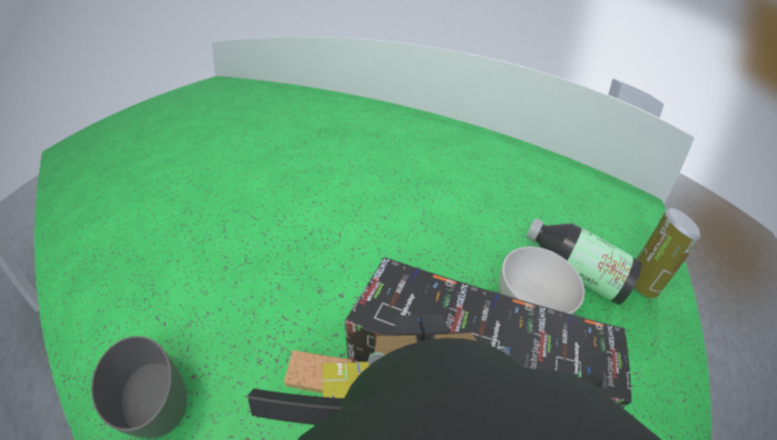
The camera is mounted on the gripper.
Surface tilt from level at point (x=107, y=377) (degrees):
84°
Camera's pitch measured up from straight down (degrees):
52°
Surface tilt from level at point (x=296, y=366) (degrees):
0°
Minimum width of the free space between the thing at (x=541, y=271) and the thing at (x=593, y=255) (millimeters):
16 millimeters
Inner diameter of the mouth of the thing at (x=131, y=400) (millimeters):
90 millimeters
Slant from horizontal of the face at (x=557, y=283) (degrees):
63°
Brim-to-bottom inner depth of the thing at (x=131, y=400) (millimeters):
41 millimeters
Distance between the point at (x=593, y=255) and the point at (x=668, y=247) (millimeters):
121 millimeters
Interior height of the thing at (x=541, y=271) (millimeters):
41 millimeters
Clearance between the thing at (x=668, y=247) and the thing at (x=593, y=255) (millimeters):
22 millimeters
